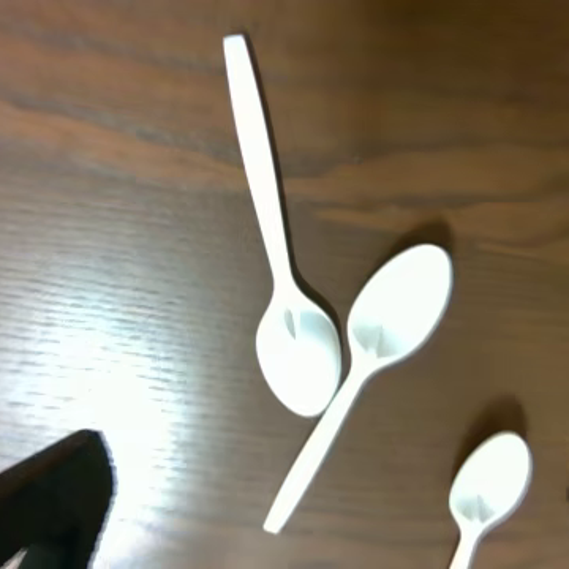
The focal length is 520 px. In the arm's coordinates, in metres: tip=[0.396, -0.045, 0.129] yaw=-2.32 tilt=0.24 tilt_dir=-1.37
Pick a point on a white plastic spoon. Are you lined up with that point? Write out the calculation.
White plastic spoon: at (493, 474)
Where the gripper would land: (291, 288)
Gap right in the image: about 0.100 m
Gap up in the image: about -0.097 m
Image right, in the arm's axes = (cos(yaw), sin(yaw)) = (cos(-2.32), sin(-2.32)) = (-0.681, -0.732)
Image up, in the arm's axes = (-sin(yaw), cos(yaw)) = (0.732, -0.681)
Move = gap right * image right + gap up * image up = 0.100 * (-0.681, -0.732) + (-0.097) * (0.732, -0.681) = (-0.139, -0.007) m
Target = tip + move = (0.396, -0.045) + (-0.139, -0.007) = (0.257, -0.052) m
Distance to move = sqrt((-0.139)^2 + (-0.007)^2) = 0.139 m
Lined up (within 0.02 m)? 0.139 >= 0.02, so no
